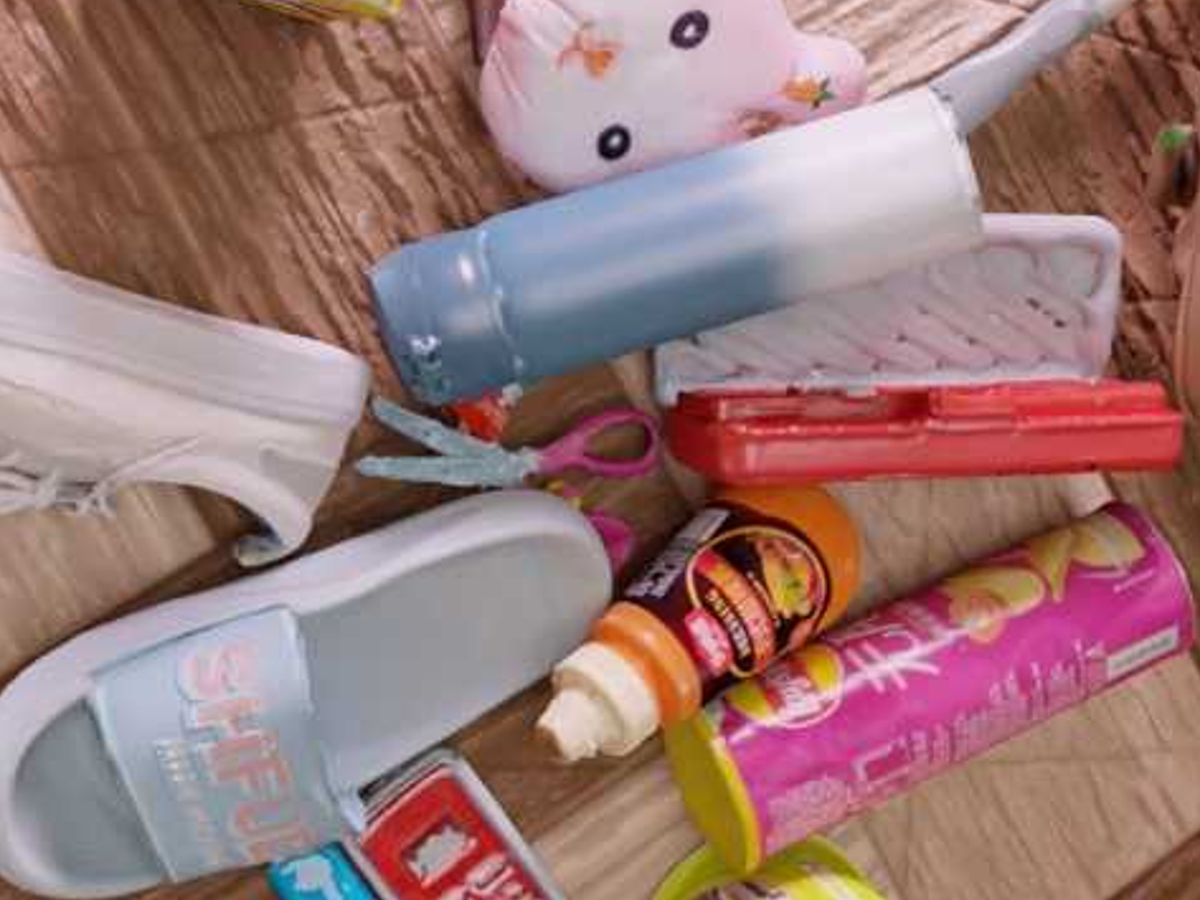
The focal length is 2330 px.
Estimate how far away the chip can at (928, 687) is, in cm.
92.6
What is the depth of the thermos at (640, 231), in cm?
84.4
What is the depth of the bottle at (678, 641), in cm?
87.3
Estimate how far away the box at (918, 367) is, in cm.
90.9
